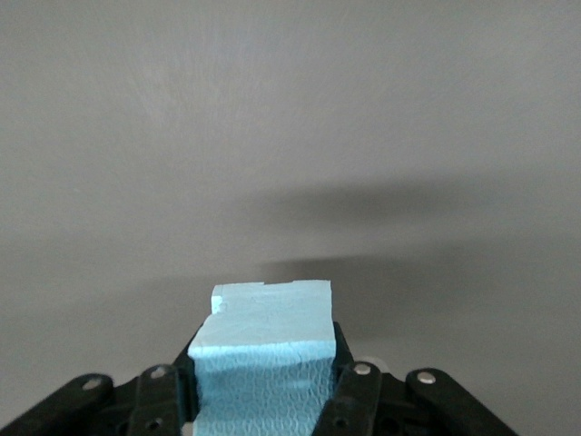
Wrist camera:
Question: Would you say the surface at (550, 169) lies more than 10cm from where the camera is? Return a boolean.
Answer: True

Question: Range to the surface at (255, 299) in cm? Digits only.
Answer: 16.5

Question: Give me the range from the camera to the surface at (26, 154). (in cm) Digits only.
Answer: 24.7

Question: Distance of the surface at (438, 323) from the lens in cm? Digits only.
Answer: 27.0

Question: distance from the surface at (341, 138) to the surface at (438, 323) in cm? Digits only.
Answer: 16.0

